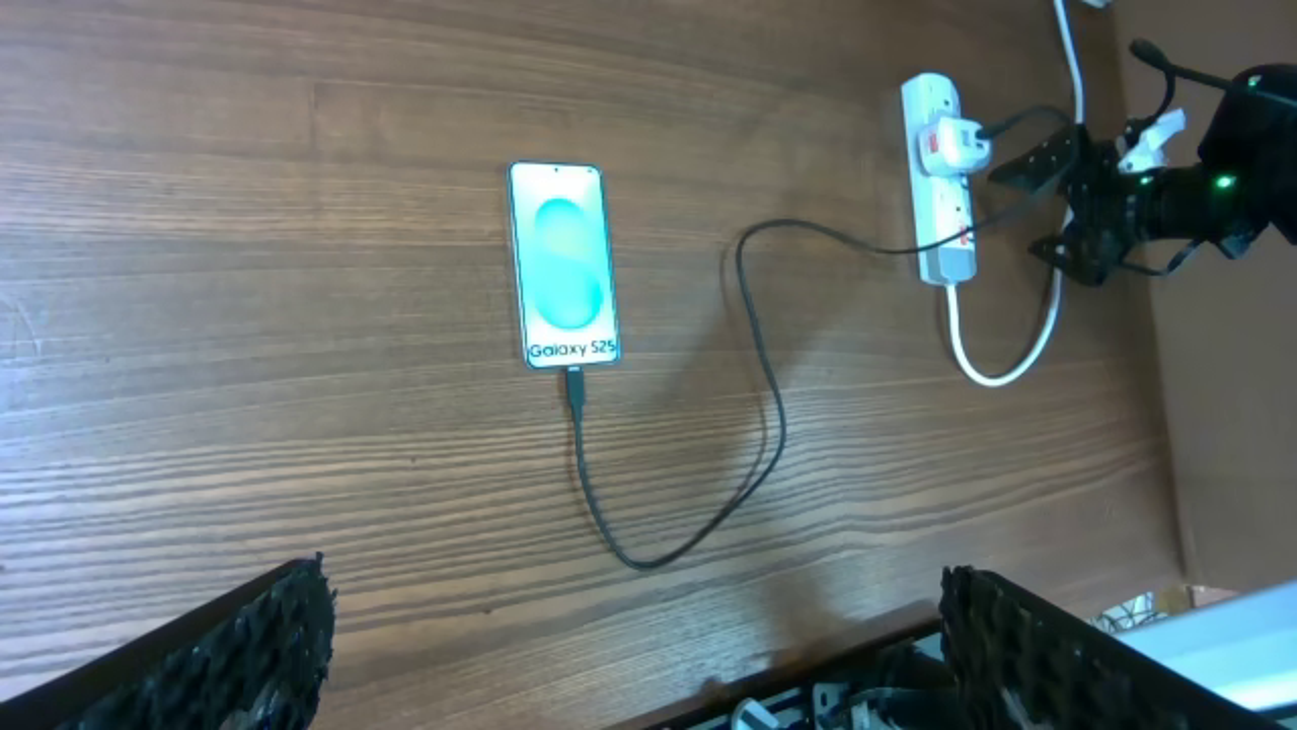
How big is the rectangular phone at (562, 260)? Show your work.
Physical size ≈ 14.3 cm
Edge pixels: (554, 163), (572, 363)
Size in the image = √((572 − 554)² + (363 − 163)²) = 201 px
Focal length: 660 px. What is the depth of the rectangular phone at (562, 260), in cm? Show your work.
Depth = focal length × physical size / size in the image = 660 × 14.3 / 201 = 47.0 cm
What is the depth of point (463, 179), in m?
0.446
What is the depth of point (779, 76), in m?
0.583
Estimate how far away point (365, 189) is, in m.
0.416
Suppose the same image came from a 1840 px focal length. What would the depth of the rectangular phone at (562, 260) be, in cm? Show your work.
Depth = focal length × physical size / size in the image = 1840 × 14.3 / 201 = 130.9 cm
